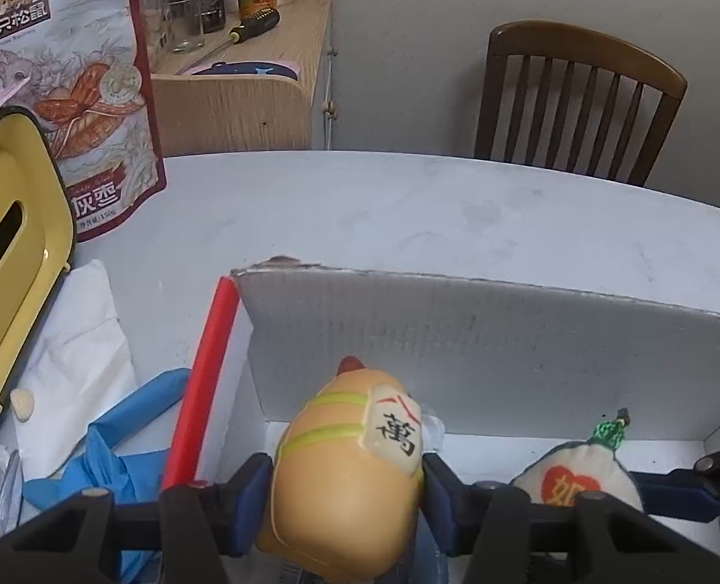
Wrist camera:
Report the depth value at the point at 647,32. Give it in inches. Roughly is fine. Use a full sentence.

From the lens, the point at 647,32 is about 30 in away.

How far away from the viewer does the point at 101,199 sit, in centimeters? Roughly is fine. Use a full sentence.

The range from the camera to the point at 101,199 is 31 cm.

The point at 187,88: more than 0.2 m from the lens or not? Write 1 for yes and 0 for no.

1

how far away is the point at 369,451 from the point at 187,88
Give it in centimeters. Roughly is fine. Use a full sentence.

A string stretched from the point at 187,88 to the point at 369,451 would measure 40 cm.

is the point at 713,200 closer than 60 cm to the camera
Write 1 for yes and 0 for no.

0

